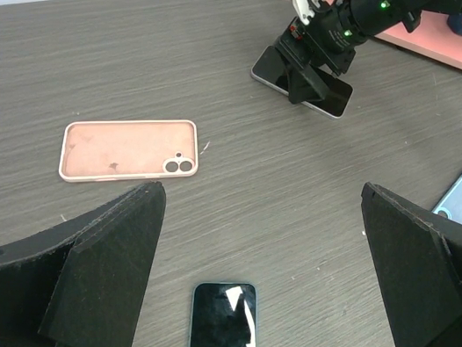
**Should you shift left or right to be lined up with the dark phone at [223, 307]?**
Left

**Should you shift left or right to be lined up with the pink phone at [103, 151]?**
Left

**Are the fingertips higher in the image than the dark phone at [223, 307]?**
Yes

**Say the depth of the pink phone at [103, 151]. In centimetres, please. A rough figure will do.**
About 44 cm

